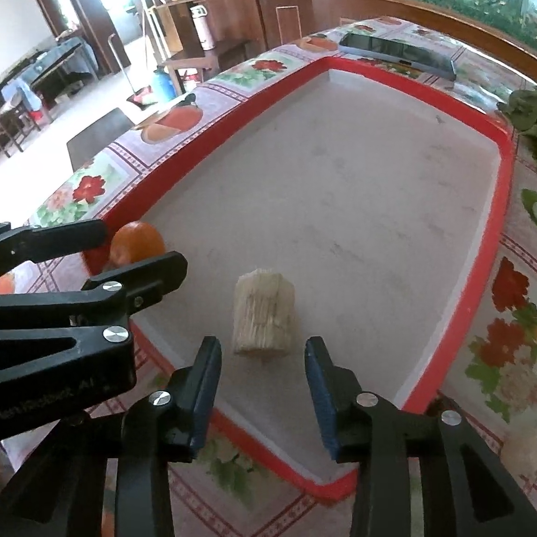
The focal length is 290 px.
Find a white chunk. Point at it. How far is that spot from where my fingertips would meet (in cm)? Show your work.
Where the fingertips would meet: at (261, 349), depth ≈ 12.9 cm
White chunk: at (265, 297), depth ≈ 12.5 cm
Ahead = object depth − fingertip depth = 12.5 − 12.9 = -0.4 cm
Right of the fingertips ≈ 0.2 cm
Down from the fingertips ≈ -2.5 cm
Distance = √(ahead² + right² + down²) = √((-0.4)² + 0.2² + (-2.5)²) = 2.5 cm
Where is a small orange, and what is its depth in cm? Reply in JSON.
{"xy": [137, 240], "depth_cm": 15.3}
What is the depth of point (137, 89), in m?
2.02
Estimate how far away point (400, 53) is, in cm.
27.1
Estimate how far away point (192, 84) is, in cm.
128.8
